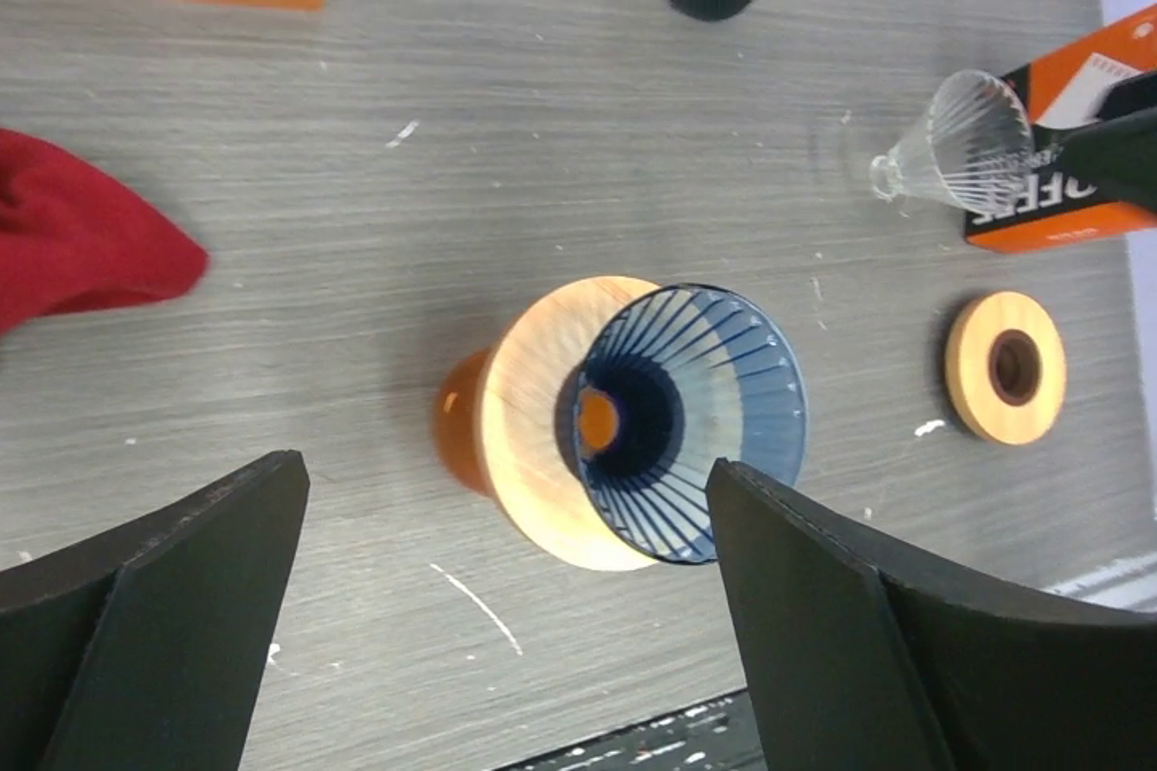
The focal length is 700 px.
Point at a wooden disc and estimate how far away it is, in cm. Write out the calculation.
Location: (1003, 352)
Edge pixels: (1005, 293), (1005, 442)
Size in the image = 442 - 293 = 149 px
Actual size ≈ 11.7 cm
Depth = focal length × actual size / size in the image = 700 × 11.7 / 149 = 55.0 cm
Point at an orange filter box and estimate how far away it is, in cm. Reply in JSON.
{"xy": [1061, 216], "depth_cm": 49.3}
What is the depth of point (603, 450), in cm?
29.9
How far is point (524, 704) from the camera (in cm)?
41.2
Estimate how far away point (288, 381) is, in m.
0.371
